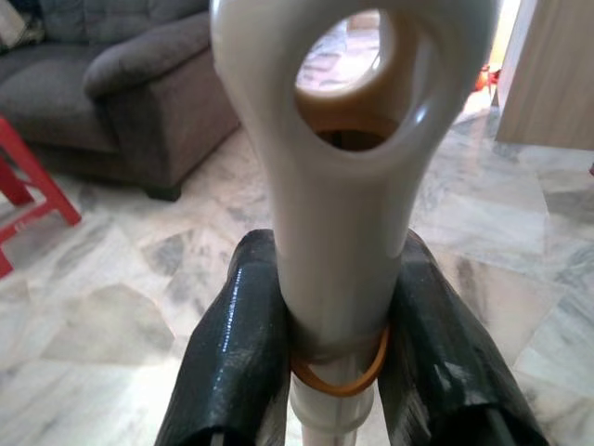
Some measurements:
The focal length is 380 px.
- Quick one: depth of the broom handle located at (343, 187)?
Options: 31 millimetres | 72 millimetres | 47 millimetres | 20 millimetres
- 72 millimetres
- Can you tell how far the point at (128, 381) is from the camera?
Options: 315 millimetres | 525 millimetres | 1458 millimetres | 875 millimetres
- 875 millimetres
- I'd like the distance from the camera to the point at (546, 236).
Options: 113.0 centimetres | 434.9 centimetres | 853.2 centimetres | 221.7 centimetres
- 113.0 centimetres
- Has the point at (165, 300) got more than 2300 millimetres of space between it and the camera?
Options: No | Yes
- No
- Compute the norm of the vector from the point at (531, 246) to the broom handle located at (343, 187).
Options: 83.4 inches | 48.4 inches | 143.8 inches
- 48.4 inches
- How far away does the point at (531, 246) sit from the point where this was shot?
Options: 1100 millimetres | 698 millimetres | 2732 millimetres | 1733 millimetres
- 1100 millimetres
